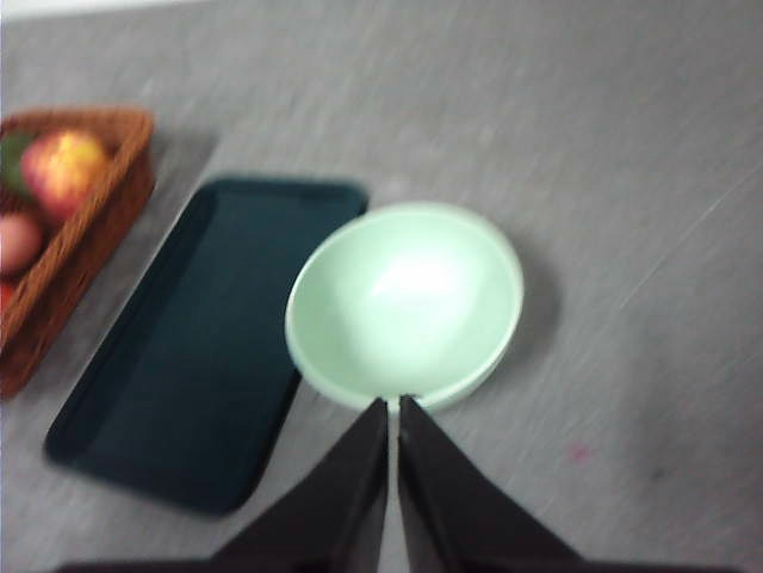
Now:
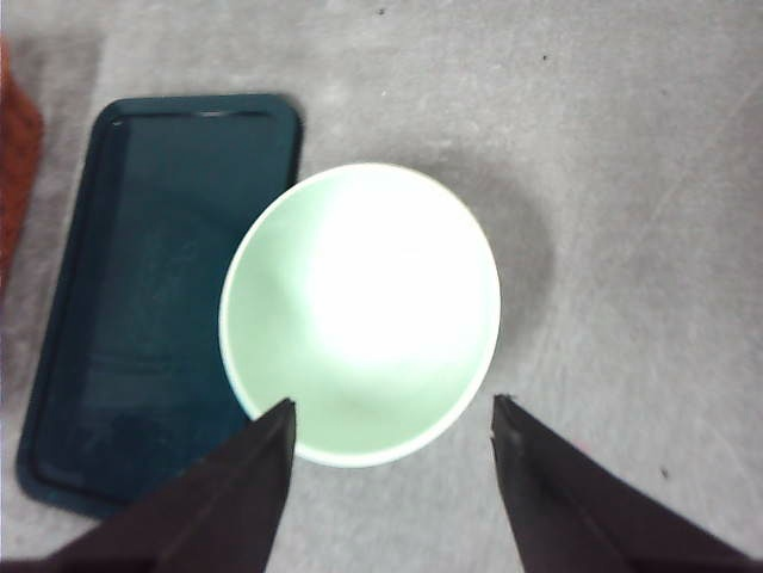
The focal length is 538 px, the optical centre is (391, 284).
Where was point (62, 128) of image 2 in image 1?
[169, 192]
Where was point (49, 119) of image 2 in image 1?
[160, 185]
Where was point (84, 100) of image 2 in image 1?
[192, 176]
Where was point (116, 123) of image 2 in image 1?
[214, 193]
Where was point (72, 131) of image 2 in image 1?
[177, 194]
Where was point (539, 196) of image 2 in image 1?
[551, 261]
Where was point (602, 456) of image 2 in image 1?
[600, 462]
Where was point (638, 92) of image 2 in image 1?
[628, 200]
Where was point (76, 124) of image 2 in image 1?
[181, 191]
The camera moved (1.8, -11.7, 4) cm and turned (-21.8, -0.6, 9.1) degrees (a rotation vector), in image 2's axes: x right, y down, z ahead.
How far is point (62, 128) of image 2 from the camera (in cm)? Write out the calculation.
Match in image 1: (169, 192)
Lens distortion: small
With the camera's turn undone = (169, 192) rotated by (21.8, 0.6, -9.1) degrees = (114, 1)
Parallax in y = 1 - 128 = -127 px
Pixels from centre = 1 - 284 = -283 px
Depth = (focal length * move down - pixels from centre * move ahead) / parallax = (538 * (-11.7) - (-283) * 4) / (-127) = (-6294.6 - (-1132)) / (-127) = -5162.6 / (-127) = 40.7 cm
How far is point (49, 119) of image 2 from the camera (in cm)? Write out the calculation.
Match in image 1: (160, 185)
Lens distortion: small
With the camera's turn undone = (160, 185) rotated by (21.8, 0.6, -9.1) degrees = (101, -6)
Parallax in y = -6 - 119 = -125 px
Pixels from centre = -6 - 284 = -290 px
Depth = (focal length * move down - pixels from centre * move ahead) / parallax = (538 * (-11.7) - (-290) * 4) / (-125) = (-6294.6 - (-1160)) / (-125) = -5134.6 / (-125) = 41.1 cm
